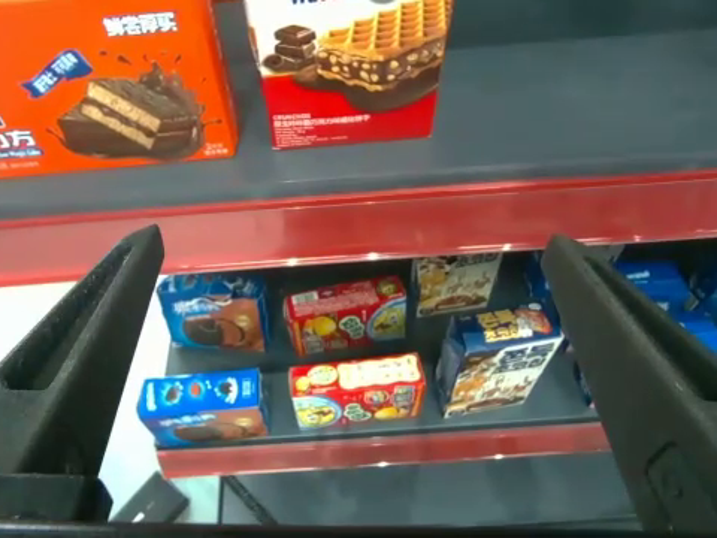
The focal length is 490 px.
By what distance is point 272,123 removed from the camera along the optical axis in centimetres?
26.1

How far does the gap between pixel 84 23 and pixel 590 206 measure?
0.894 ft

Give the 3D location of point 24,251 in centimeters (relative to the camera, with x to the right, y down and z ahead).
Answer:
(-18.3, -1.0, 25.0)

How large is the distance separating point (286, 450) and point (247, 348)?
14.1 cm

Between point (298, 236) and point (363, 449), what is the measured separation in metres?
0.369

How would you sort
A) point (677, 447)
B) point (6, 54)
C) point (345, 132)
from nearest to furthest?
point (677, 447), point (6, 54), point (345, 132)

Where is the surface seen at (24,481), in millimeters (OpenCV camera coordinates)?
(-45, 29, 61)

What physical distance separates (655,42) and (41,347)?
428 mm

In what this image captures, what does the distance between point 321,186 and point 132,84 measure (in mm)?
106

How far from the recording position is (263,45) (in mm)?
226

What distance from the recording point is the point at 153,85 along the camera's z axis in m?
0.229

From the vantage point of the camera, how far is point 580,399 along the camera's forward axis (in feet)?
1.941

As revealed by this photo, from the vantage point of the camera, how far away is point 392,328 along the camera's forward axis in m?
0.612

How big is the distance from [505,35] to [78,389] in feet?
1.233

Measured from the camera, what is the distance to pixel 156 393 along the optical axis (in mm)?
504

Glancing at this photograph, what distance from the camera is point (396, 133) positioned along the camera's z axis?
28.1cm

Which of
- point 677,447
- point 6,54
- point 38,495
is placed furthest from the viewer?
point 6,54

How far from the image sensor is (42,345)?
0.082 metres

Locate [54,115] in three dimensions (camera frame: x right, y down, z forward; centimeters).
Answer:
(-15.3, -7.7, 23.2)

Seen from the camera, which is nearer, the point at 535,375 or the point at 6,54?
the point at 6,54

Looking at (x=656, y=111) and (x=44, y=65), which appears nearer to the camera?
(x=44, y=65)

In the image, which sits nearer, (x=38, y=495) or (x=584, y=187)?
(x=38, y=495)

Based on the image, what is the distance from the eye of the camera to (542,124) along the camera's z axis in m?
0.301
